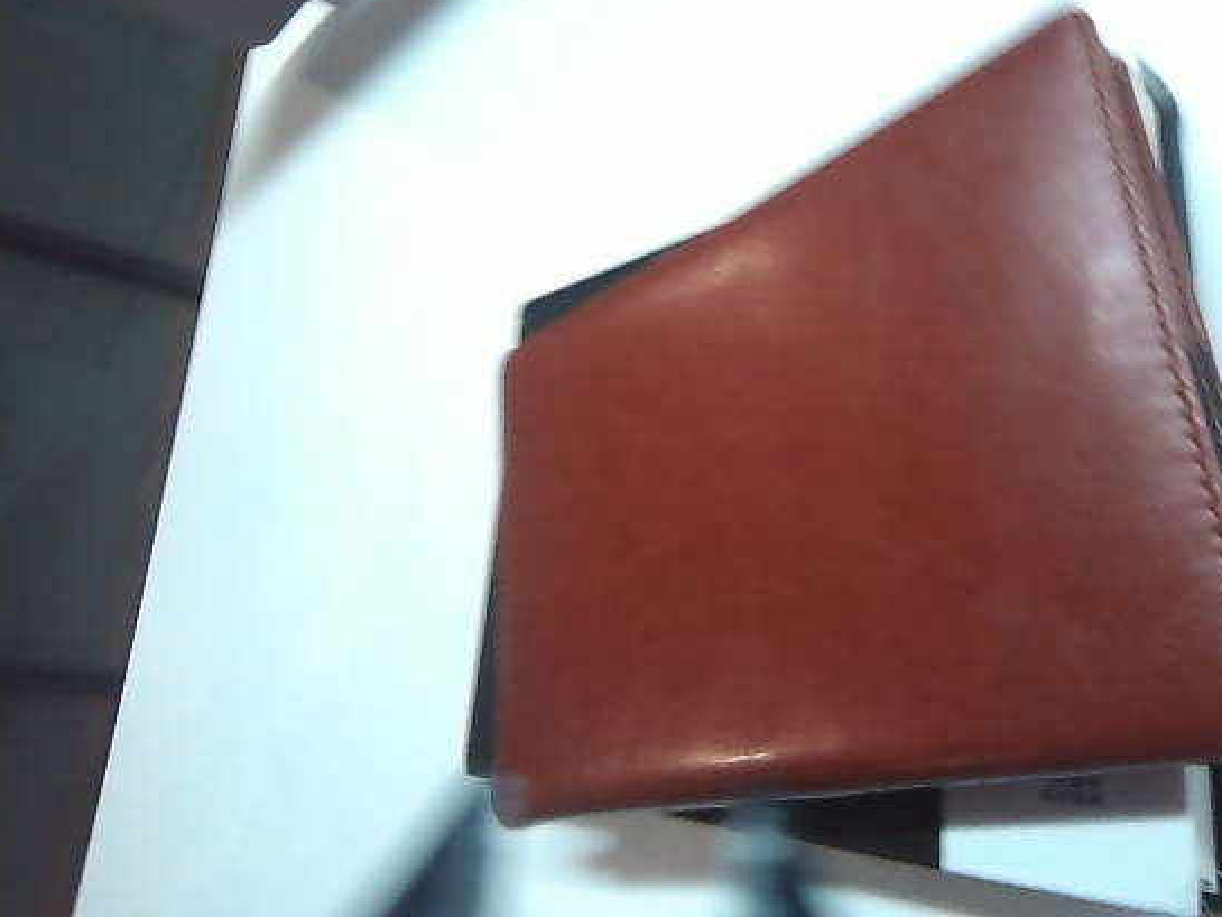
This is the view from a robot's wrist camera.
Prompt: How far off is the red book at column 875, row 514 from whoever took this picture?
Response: About 22.1 cm.

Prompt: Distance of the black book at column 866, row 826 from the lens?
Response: That's 23.1 cm.

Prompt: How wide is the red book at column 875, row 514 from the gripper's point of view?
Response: Just about 14.5 cm.

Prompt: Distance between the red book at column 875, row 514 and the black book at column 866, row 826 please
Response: Approximately 7.2 cm.

